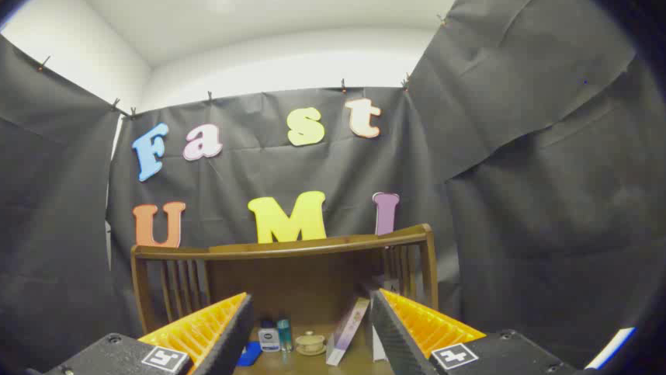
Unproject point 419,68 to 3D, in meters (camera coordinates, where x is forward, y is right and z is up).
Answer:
(1.297, 0.544, 0.827)

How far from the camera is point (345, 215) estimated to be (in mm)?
1183

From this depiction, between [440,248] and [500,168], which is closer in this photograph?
[500,168]

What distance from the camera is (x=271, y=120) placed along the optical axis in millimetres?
1343

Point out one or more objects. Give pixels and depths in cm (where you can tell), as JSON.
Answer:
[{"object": "small white bottle", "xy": [268, 338], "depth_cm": 57.3}, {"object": "leaning flat box", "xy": [348, 330], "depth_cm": 50.3}, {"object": "round tan lidded dish", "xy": [310, 343], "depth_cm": 55.6}, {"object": "slatted wooden rail", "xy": [280, 248]}]

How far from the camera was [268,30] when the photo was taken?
206.2 centimetres

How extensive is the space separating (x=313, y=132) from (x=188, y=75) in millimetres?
1772

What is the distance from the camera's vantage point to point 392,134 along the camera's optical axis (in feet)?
4.413

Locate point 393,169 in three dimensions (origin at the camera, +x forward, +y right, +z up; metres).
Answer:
(1.276, 0.318, 0.107)

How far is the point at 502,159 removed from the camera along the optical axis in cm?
76.4

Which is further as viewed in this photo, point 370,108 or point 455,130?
point 370,108

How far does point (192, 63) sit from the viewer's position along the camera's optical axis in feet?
6.730

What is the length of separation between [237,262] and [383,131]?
1075 mm

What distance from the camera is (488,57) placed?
2.365ft

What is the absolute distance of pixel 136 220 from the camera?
3.234 feet

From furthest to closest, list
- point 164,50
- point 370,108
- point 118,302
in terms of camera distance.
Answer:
point 164,50, point 370,108, point 118,302

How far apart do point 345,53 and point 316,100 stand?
101.3 centimetres

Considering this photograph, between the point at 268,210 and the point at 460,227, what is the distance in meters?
0.895
